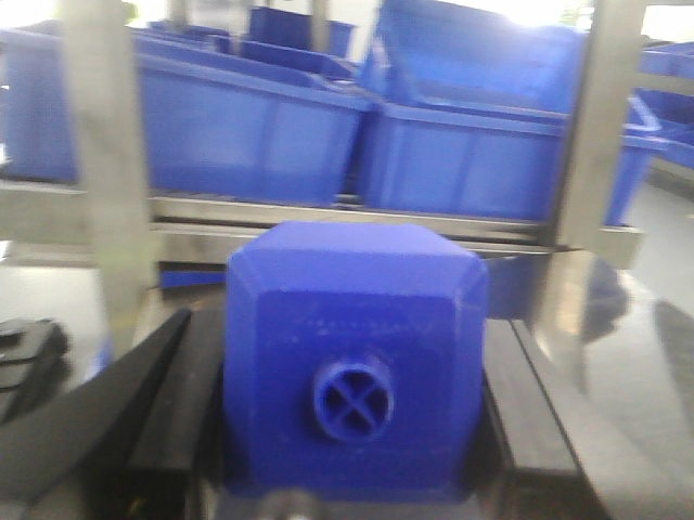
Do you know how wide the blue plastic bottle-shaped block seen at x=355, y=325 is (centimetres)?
That'd be about 4.3 centimetres.
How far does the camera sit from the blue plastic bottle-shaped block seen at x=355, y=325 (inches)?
About 3.3 inches from the camera.
